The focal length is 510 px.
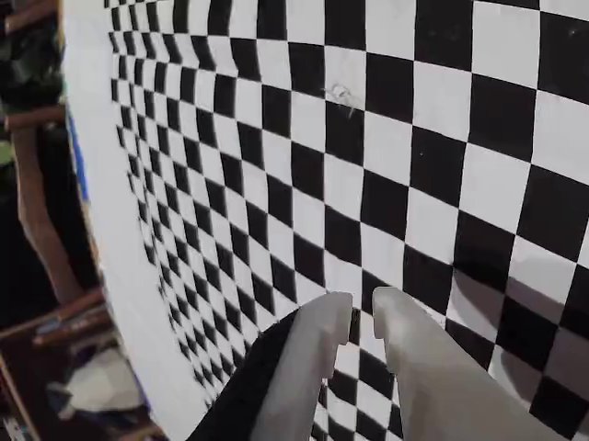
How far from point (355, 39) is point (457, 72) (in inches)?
1.59

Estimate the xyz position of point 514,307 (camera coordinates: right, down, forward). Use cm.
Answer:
(5.4, 2.7, 13.7)

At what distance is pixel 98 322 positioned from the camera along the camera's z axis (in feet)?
3.982

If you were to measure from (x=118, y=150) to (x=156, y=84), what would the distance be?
13.5cm

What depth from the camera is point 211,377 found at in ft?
1.275

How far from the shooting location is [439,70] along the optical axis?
133mm

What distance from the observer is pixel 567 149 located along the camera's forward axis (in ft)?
0.361

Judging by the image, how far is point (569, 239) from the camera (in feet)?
0.383

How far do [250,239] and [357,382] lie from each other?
0.089 metres

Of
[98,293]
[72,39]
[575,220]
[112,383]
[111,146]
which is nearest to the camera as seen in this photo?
[575,220]

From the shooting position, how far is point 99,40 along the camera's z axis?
14.34 inches

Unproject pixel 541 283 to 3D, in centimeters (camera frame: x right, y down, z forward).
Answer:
(5.8, 1.8, 12.7)

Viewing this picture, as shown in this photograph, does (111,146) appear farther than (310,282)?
Yes

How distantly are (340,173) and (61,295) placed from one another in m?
0.745

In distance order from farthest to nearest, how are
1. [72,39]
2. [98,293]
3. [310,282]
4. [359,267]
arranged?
[98,293] → [72,39] → [310,282] → [359,267]

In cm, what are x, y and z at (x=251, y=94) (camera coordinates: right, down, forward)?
(-3.4, -5.2, 20.9)

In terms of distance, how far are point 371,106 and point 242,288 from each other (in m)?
0.155

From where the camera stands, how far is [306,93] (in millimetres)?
181

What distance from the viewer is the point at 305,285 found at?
0.222m

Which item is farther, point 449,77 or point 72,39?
point 72,39

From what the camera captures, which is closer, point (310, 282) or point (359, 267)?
point (359, 267)

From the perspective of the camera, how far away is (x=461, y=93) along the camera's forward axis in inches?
5.11

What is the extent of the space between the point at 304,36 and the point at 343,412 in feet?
0.575
